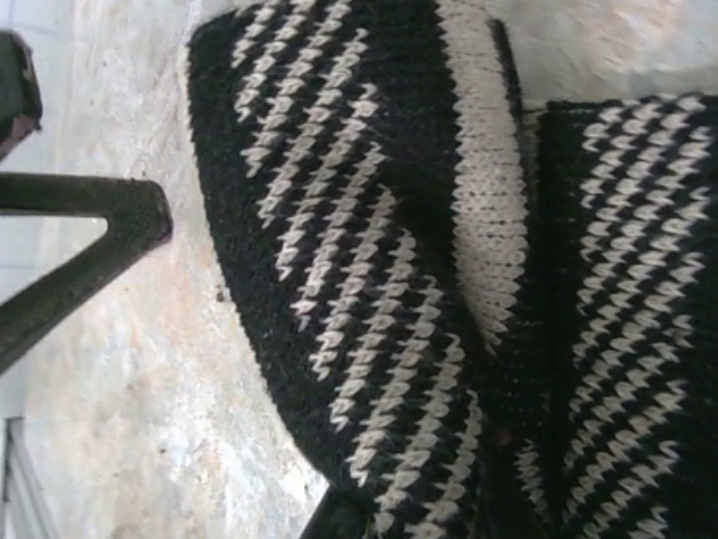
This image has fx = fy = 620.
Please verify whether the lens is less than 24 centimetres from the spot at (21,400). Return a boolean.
False
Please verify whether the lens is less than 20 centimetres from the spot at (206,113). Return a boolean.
True
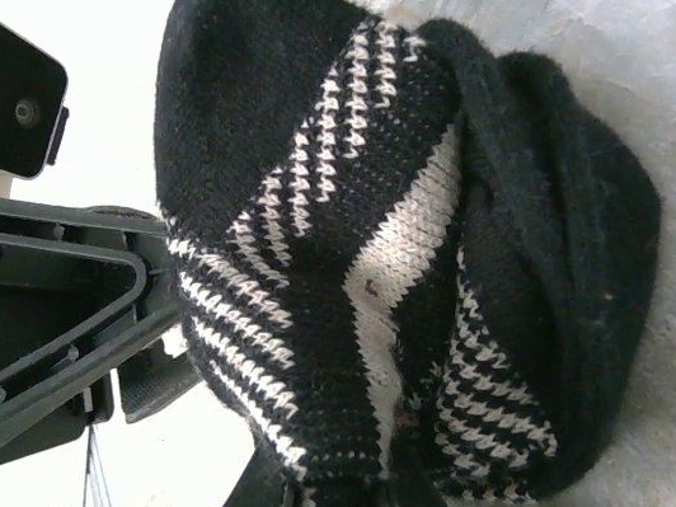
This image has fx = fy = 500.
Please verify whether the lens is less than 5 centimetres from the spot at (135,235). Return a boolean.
False
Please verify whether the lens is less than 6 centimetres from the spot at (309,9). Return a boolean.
False
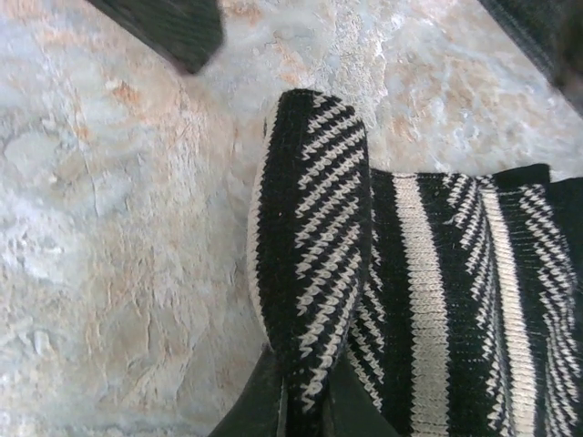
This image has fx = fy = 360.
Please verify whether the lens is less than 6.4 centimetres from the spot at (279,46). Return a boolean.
False
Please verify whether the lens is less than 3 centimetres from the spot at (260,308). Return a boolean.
False
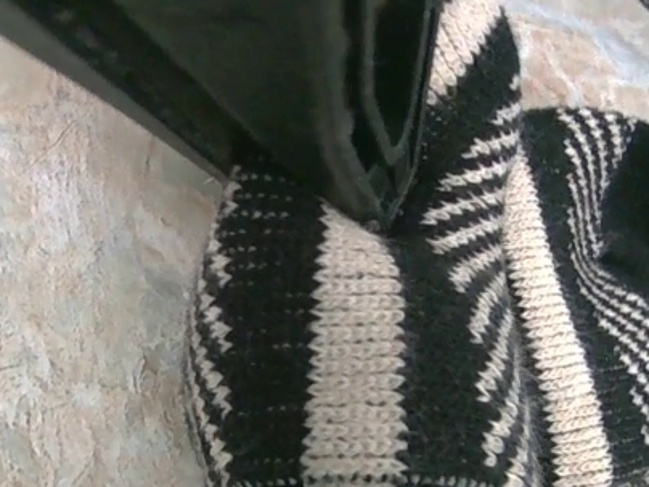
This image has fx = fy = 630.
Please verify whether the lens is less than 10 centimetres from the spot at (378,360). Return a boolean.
True
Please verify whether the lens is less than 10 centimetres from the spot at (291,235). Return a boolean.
True
